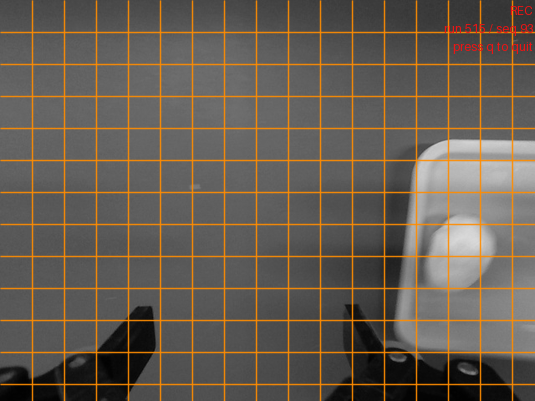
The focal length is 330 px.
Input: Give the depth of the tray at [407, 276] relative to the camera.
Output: Roughly 39.1cm.
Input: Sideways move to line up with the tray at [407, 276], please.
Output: Right: 17.7cm.
